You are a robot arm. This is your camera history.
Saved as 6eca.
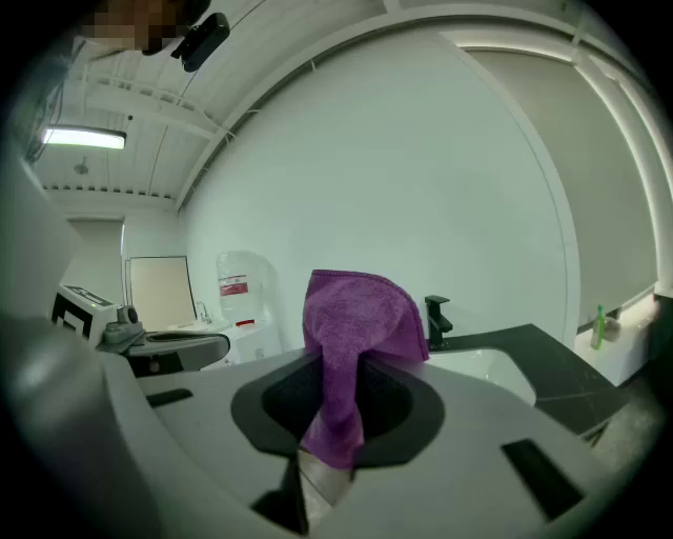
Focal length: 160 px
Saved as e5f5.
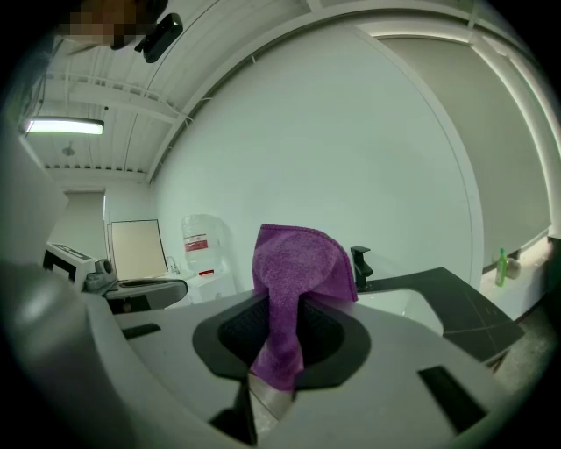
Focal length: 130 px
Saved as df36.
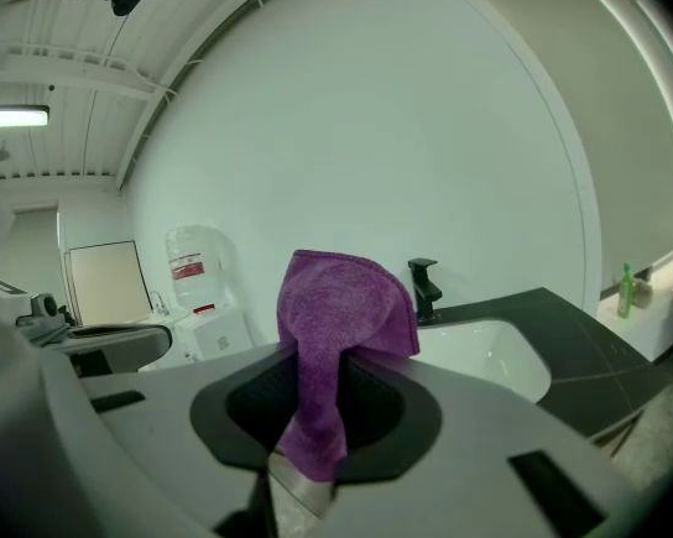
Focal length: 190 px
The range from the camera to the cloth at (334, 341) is 9.6 centimetres.
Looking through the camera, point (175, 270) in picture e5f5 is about 139.1 centimetres away.
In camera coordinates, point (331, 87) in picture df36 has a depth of 52.1 centimetres.
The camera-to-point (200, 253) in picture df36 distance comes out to 78.5 centimetres.
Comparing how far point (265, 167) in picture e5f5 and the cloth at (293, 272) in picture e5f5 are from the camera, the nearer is the cloth at (293, 272) in picture e5f5.
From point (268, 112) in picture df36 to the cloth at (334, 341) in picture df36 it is 94.9 centimetres.
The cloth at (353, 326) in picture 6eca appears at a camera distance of 9.8 centimetres.
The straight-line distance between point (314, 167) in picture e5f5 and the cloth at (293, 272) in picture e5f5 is 64.7 centimetres.
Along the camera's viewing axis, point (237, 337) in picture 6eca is 71.9 centimetres out.
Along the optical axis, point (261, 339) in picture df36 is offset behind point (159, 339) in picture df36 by 82.6 centimetres.
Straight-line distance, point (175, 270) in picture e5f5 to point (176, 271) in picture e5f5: 3.1 centimetres.
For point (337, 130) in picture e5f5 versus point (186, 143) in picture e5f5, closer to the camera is point (337, 130) in picture e5f5.
